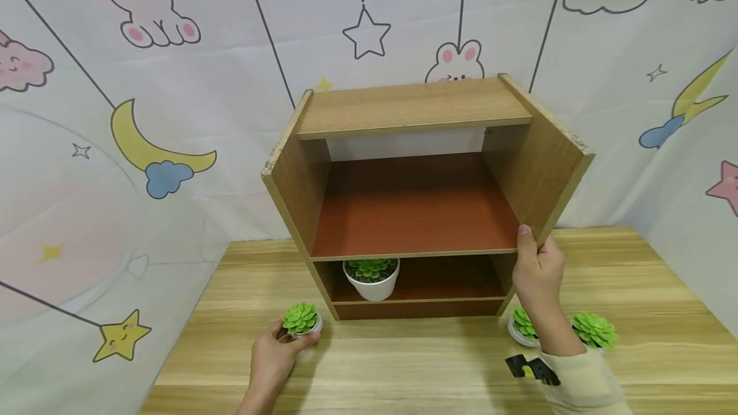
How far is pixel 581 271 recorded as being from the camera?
23.16 inches

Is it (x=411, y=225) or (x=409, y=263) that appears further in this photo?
(x=409, y=263)

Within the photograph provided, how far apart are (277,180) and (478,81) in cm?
35.9

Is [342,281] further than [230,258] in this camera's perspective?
No

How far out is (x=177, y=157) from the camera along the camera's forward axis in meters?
0.565

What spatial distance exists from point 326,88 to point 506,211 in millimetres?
365

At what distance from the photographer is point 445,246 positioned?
395 mm

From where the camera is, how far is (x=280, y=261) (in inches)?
27.08

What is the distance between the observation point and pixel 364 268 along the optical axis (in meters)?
0.428

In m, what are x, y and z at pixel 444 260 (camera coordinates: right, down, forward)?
(0.128, 0.108, 0.511)

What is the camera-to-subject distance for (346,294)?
19.71 inches

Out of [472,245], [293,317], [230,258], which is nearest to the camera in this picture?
[472,245]

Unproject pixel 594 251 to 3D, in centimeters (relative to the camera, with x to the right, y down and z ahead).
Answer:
(48.3, 10.8, 61.8)

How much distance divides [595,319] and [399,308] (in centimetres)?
31.4

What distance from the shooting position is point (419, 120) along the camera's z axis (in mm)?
366

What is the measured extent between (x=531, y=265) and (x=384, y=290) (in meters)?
0.243

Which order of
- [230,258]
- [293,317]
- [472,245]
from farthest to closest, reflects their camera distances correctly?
[230,258] > [293,317] > [472,245]

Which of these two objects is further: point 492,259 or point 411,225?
point 492,259

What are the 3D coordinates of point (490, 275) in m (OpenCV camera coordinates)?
(0.216, 0.140, 0.524)

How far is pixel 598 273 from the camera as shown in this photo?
1.908 feet

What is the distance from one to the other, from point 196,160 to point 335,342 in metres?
0.481

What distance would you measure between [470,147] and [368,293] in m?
0.359

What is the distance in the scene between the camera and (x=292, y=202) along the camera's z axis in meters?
0.336
